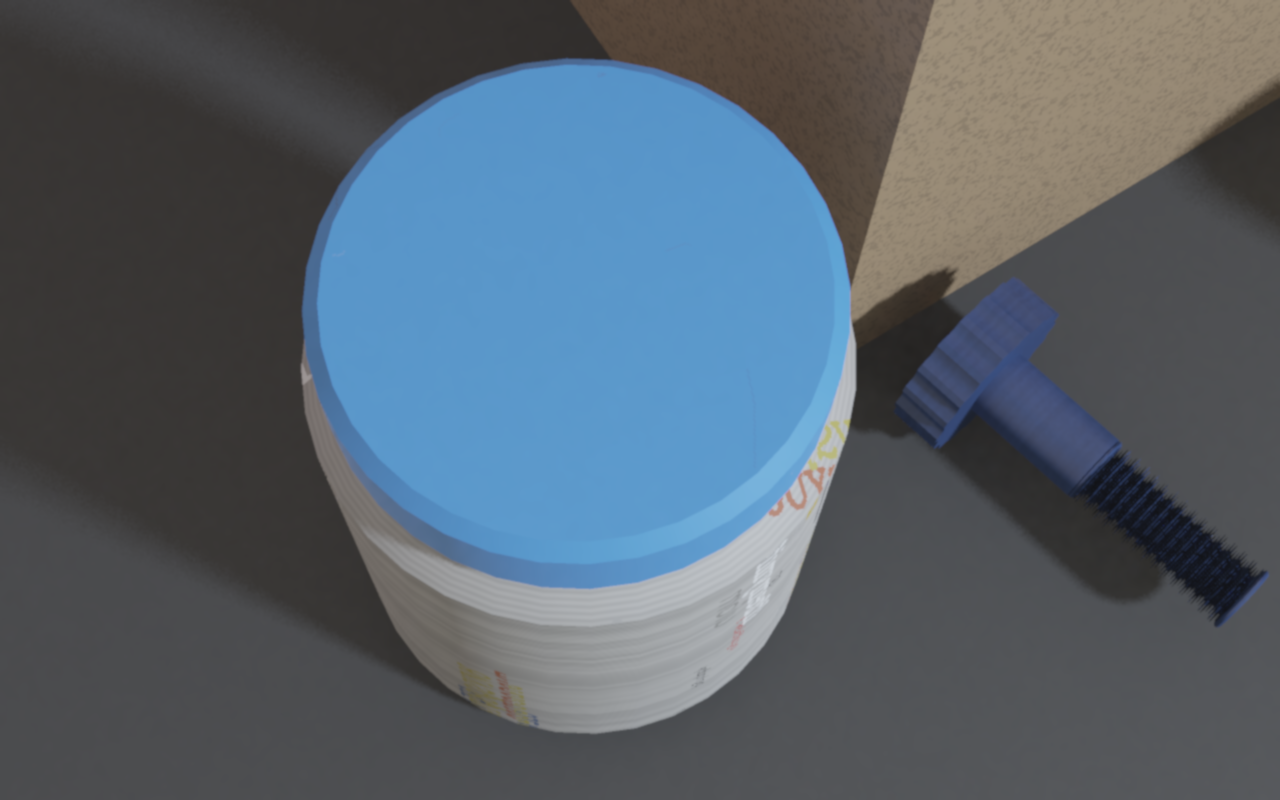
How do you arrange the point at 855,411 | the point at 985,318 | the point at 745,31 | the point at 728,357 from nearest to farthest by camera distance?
the point at 728,357
the point at 745,31
the point at 985,318
the point at 855,411

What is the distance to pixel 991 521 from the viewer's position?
0.32 metres

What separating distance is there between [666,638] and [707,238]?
5.2 cm

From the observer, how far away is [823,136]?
0.27 m

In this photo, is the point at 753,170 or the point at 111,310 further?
the point at 111,310

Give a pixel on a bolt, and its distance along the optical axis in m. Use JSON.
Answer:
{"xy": [1064, 441], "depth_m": 0.299}

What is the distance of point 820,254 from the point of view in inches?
8.94

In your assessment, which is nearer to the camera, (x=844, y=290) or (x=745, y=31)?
(x=844, y=290)

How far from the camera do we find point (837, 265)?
228 mm

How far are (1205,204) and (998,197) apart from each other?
5.7 cm

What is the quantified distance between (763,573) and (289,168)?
134mm

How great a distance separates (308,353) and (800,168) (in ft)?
0.20

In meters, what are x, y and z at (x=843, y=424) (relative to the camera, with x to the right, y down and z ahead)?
(0.025, 0.003, 0.240)

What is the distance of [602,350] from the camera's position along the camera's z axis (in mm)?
223

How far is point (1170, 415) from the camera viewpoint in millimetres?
322

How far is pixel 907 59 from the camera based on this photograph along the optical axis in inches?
9.16

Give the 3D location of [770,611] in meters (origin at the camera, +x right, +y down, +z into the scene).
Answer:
(0.019, 0.030, 0.277)

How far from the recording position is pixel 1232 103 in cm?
32.8
